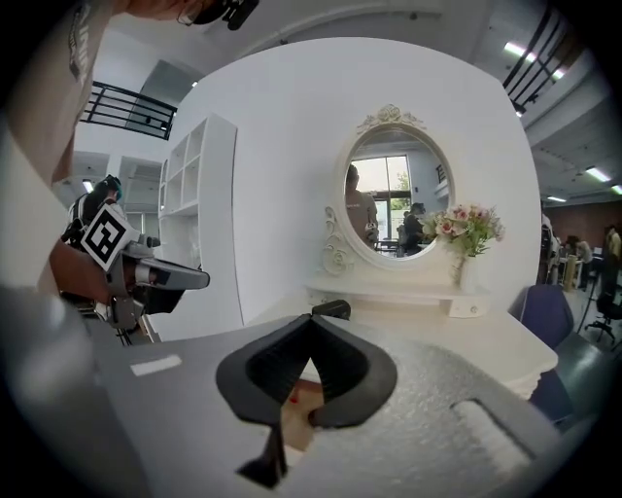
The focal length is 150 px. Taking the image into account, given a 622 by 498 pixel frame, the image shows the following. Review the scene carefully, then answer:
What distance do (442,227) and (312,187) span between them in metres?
0.569

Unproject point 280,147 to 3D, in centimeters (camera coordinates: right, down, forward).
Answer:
(-17.5, -54.7, 73.7)

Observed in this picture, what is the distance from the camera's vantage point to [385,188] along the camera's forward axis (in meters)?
0.573

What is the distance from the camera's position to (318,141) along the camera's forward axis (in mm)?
648

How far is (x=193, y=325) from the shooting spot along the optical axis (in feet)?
2.133

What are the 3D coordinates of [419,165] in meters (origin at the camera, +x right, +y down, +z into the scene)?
(0.464, -0.338, 0.508)

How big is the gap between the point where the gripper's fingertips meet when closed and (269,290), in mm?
823

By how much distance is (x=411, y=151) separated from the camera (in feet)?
1.664

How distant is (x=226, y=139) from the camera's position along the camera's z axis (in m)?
0.814

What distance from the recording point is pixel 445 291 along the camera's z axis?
1.369ft

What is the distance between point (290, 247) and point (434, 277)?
27.05 inches

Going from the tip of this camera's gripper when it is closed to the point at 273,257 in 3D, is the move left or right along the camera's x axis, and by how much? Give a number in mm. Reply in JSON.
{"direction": "left", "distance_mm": 208}

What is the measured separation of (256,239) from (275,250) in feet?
0.512

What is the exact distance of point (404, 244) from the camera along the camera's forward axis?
57.0 centimetres

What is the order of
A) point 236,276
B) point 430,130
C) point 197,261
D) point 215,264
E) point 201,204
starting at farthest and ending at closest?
point 197,261 → point 236,276 → point 215,264 → point 201,204 → point 430,130

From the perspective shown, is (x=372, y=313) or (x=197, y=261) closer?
(x=372, y=313)

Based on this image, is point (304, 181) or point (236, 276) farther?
point (236, 276)

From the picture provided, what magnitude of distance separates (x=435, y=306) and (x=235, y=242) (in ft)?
3.785

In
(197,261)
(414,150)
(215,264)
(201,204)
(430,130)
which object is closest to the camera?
(430,130)

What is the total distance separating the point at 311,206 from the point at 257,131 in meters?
0.664

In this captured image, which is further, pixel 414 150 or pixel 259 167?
pixel 259 167

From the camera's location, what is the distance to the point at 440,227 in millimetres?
410

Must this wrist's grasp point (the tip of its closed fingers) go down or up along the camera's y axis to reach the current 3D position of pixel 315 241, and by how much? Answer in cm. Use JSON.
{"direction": "up", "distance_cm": 6.6}

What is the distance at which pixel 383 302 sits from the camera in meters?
0.551

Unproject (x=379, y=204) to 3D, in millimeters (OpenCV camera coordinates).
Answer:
(291, -169, 588)

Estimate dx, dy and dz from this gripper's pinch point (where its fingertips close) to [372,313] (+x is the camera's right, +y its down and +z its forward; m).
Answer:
(0.235, 0.206, 0.391)

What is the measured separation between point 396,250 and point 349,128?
1.964 feet
